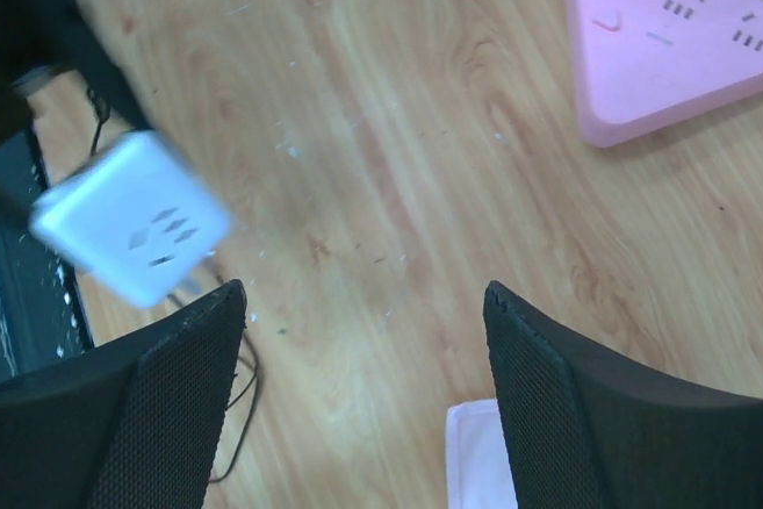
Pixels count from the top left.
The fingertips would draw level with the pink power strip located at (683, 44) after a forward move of 18.4 centimeters.
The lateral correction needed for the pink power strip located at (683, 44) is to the right.
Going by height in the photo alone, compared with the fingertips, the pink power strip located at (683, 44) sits higher.
